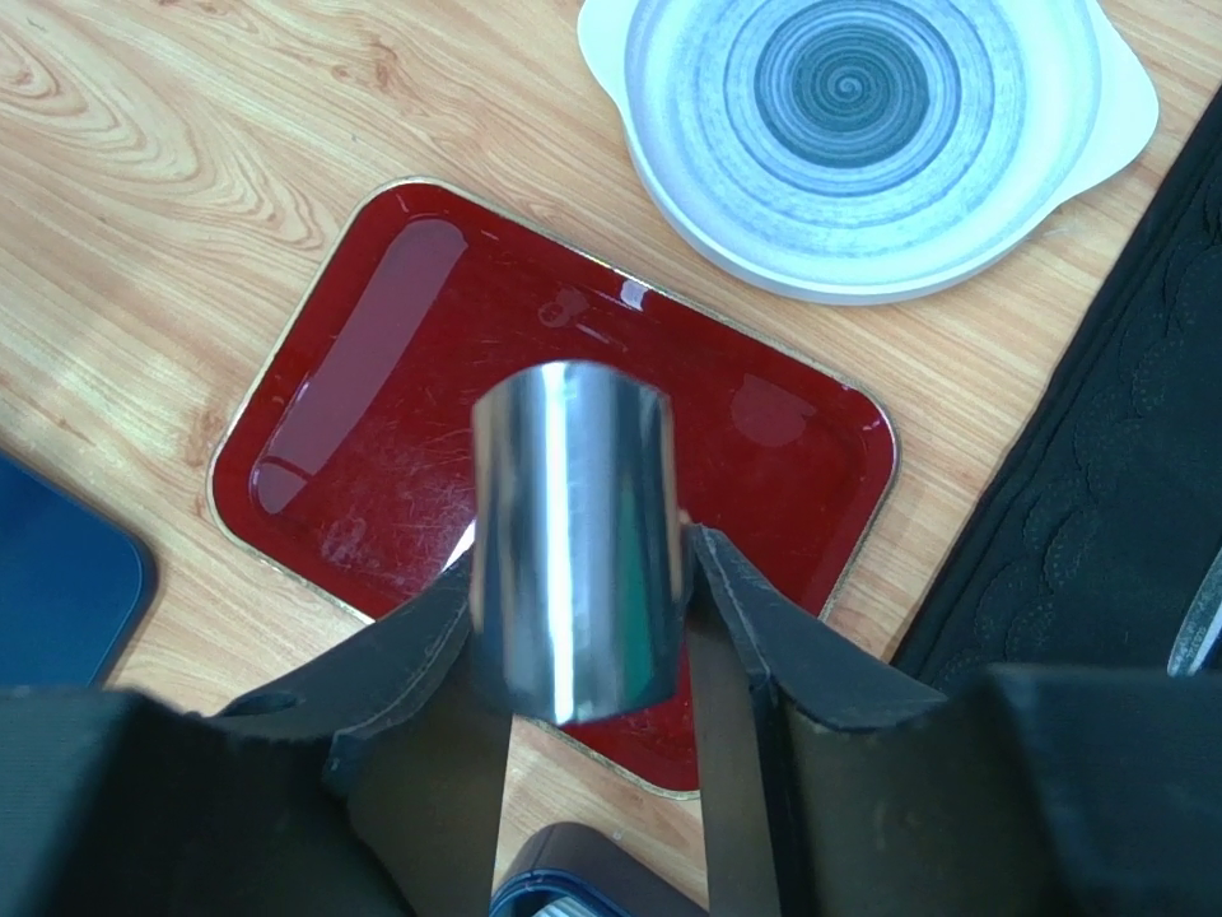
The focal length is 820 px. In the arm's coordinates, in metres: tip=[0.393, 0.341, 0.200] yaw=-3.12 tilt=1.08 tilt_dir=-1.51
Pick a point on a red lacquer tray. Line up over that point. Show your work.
Red lacquer tray: pixel (455, 297)
Going straight down, the gripper lands at: (596, 549)
Gap right in the picture ≈ -0.075 m
Gap up in the picture ≈ 0.120 m
Picture right, in the arm's axes = (cos(yaw), sin(yaw)) = (cos(-3.12), sin(-3.12)) = (-1.000, -0.022)
Picture up, in the arm's axes = (-sin(yaw), cos(yaw)) = (0.022, -1.000)
Move = gap right × picture right + gap up × picture up = -0.075 × (-1.000, -0.022) + 0.120 × (0.022, -1.000) = (0.078, -0.118) m
Goal = tip + move = (0.393, 0.341) + (0.078, -0.118) = (0.471, 0.223) m
Distance to move = √(0.078² + (-0.118)²) = 0.141 m
Lined up before the move (within 0.02 m)? 0.141 ≥ 0.02, so no
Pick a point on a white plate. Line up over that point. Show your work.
White plate: pixel (868, 135)
Going straight down, the gripper lands at: (596, 549)
Gap right in the picture ≈ 0.096 m
Gap up in the picture ≈ 0.178 m
Picture right, in the arm's axes = (cos(yaw), sin(yaw)) = (cos(-3.12), sin(-3.12)) = (-1.000, -0.022)
Picture up, in the arm's axes = (-sin(yaw), cos(yaw)) = (0.022, -1.000)
Move = gap right × picture right + gap up × picture up = 0.096 × (-1.000, -0.022) + 0.178 × (0.022, -1.000) = (-0.092, -0.180) m
Goal = tip + move = (0.393, 0.341) + (-0.092, -0.180) = (0.301, 0.161) m
Distance to move = √((-0.092)² + (-0.180)²) = 0.202 m
Lined up before the move (within 0.02 m)? 0.202 ≥ 0.02, so no
